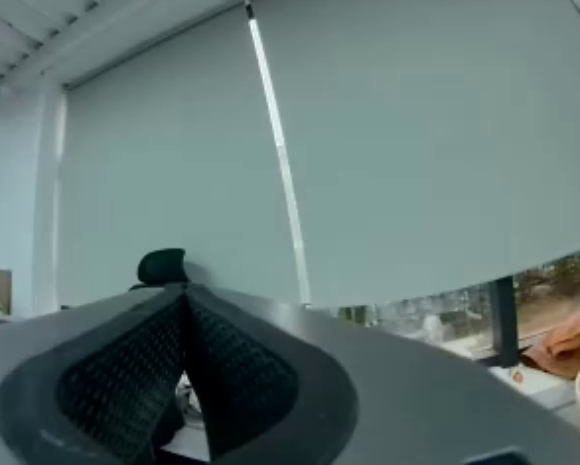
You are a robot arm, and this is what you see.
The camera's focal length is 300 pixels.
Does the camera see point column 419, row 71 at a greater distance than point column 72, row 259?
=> No.
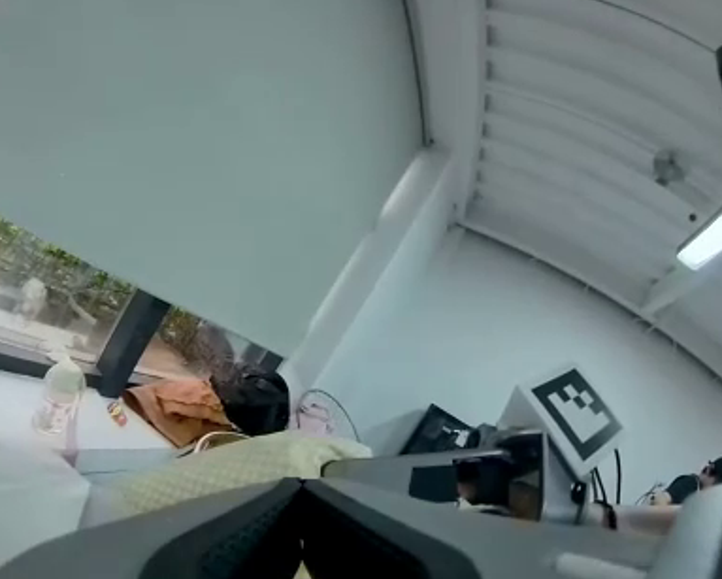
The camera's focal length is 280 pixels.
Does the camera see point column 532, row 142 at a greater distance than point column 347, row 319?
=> Yes.
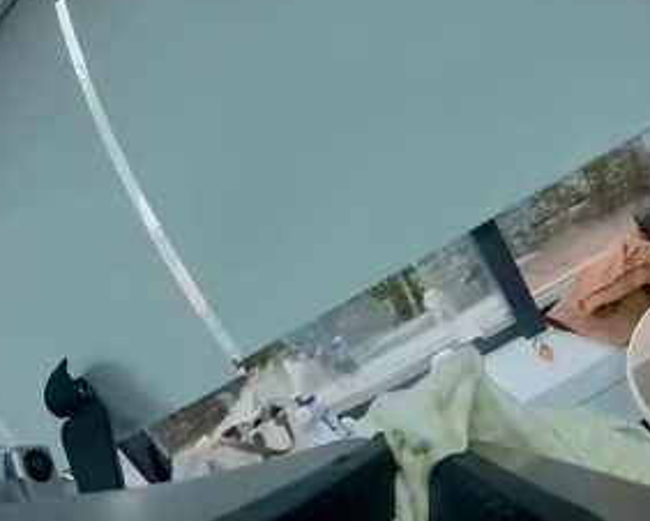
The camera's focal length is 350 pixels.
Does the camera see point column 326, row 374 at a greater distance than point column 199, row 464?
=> Yes.
